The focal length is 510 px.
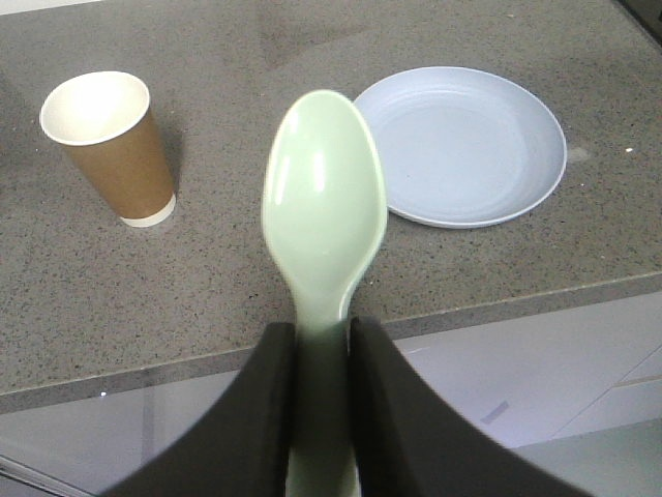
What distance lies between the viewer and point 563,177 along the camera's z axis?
1.689ft

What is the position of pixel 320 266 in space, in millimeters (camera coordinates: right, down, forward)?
(1, 10, 126)

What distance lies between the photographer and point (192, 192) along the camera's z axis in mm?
530

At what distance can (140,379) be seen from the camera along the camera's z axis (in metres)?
0.431

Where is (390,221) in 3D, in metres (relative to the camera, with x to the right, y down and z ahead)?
(0.070, -0.005, 0.491)

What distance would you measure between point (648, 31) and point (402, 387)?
742 millimetres

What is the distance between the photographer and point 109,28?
71.5 centimetres

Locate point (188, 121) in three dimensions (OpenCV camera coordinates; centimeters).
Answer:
(-15.0, -12.1, 59.4)

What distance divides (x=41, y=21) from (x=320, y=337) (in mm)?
799

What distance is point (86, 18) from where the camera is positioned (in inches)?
28.91

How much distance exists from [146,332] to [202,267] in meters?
0.075

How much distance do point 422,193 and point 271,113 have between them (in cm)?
20.7

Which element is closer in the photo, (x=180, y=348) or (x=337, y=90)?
(x=180, y=348)

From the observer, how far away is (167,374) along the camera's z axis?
0.433m

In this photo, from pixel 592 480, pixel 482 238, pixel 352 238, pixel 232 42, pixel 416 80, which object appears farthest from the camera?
pixel 592 480

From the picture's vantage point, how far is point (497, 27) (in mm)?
667

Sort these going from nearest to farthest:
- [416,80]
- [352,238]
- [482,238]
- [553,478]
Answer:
[553,478]
[352,238]
[482,238]
[416,80]

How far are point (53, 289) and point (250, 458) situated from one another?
18.78 inches

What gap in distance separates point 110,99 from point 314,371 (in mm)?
408

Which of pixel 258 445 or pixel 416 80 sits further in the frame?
pixel 416 80

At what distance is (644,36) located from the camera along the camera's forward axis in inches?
25.21

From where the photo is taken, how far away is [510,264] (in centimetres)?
46.0

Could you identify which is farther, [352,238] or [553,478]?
[352,238]
